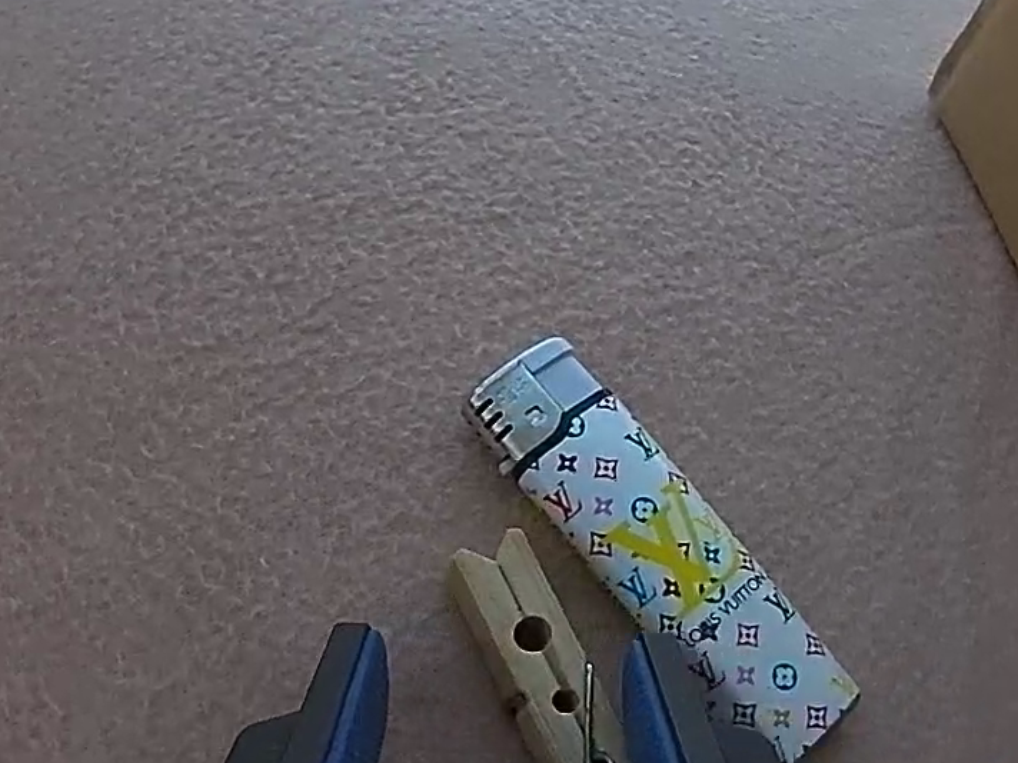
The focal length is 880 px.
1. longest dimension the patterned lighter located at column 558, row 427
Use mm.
It measures roughly 81 mm.
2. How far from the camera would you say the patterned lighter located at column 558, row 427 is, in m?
I'd estimate 0.145 m.
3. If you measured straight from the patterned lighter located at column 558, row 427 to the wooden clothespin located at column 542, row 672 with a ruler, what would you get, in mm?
About 40 mm apart.
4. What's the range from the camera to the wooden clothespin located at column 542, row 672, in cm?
About 13.0 cm.
